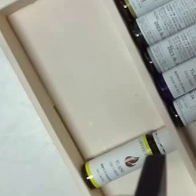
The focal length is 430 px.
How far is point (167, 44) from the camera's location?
343mm

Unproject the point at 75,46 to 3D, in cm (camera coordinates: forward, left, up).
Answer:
(37.7, 1.7, 4.3)

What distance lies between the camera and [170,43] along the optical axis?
0.34 meters

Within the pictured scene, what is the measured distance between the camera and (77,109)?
38.3 cm

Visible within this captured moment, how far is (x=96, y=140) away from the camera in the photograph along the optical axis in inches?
15.06

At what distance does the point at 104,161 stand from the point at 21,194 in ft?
0.28

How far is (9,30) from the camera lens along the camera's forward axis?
37.9 cm

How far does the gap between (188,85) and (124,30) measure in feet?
0.21

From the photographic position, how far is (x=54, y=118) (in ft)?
1.23

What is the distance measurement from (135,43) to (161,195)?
0.757ft

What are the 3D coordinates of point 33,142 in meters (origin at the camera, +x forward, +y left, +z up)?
(0.394, 0.053, -0.039)

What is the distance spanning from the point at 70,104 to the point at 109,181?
0.07m

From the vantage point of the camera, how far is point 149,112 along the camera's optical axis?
372mm

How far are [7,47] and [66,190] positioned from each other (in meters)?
0.13

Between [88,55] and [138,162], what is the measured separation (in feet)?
0.32

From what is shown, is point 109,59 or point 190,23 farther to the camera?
point 109,59

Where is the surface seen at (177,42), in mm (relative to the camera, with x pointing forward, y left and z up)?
(341, -62, 44)

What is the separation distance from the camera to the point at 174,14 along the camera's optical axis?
0.34m

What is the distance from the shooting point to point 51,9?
37.7 cm

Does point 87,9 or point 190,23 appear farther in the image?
point 87,9
